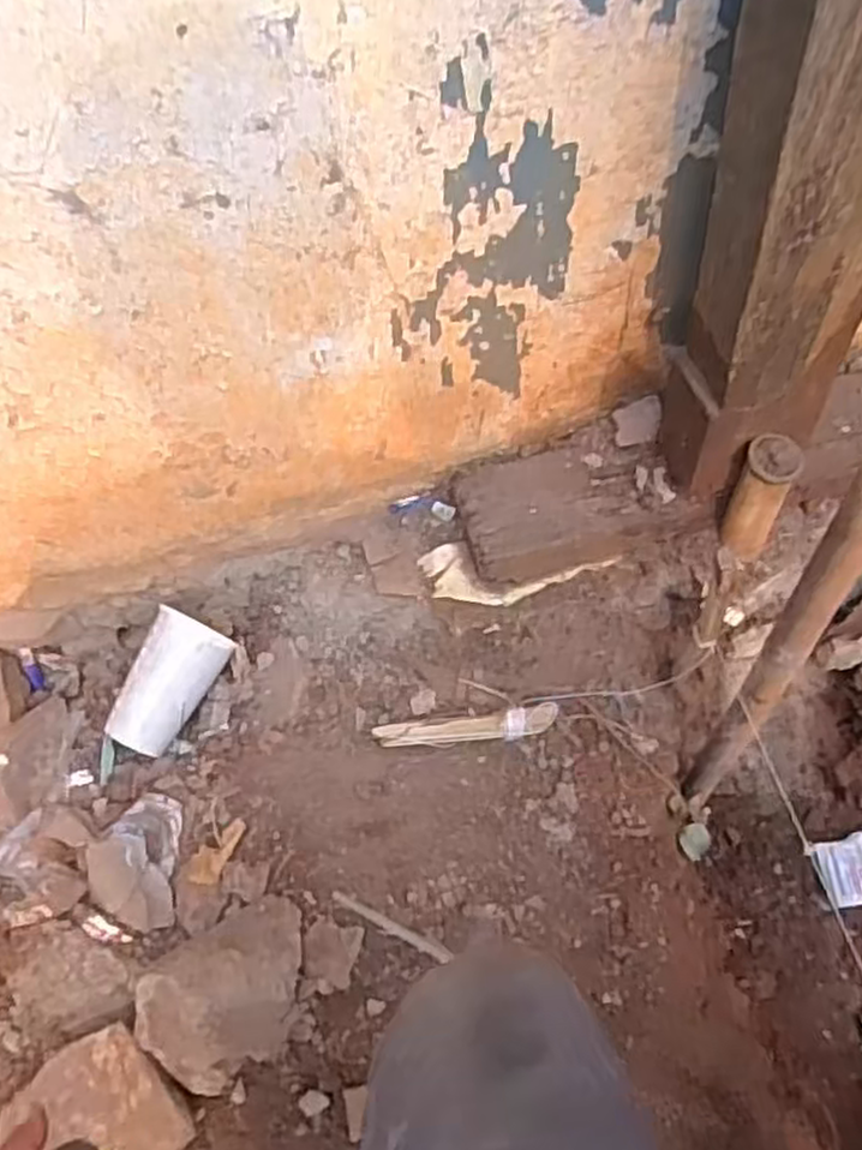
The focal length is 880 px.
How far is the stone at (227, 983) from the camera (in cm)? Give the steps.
Endpoints: (223, 920), (222, 1094)
Actual size: about 13.9 cm
Apparent size = sqrt((223 - 222)^2 + (1094 - 920)^2) = 174 px
Depth = focal length * actual size / apparent size = 880 * 13.9 / 174 = 70.3 cm
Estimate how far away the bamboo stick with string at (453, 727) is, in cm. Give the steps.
Endpoints: (374, 739), (559, 714)
Actual size: about 17.3 cm
Apparent size = sqrt((559 - 374)^2 + (739 - 714)^2) = 187 px
Depth = focal length * actual size / apparent size = 880 * 17.3 / 187 = 81.4 cm
